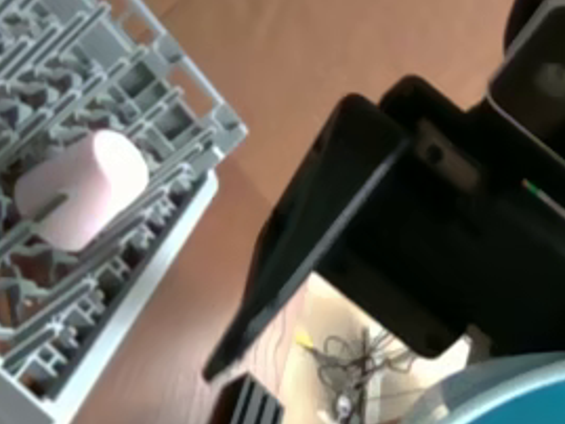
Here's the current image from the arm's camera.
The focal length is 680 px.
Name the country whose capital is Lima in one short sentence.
Lima is the capital of Peru.
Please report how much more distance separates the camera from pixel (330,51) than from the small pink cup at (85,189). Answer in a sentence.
The depth gap between the small pink cup at (85,189) and the farther pixel (330,51) is 36.0 centimetres.
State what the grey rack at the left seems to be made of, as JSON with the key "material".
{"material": "plastic"}
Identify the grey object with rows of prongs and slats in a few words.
A dish rack
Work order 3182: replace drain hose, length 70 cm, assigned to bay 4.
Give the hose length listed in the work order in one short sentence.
The listed hose length is 70 cm.
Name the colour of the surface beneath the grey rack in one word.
Brown
